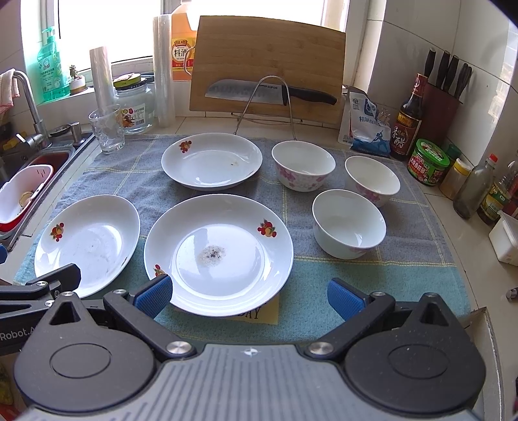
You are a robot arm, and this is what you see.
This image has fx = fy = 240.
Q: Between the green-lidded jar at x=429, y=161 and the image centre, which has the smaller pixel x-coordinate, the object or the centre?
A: the centre
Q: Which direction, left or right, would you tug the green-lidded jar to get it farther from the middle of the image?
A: right
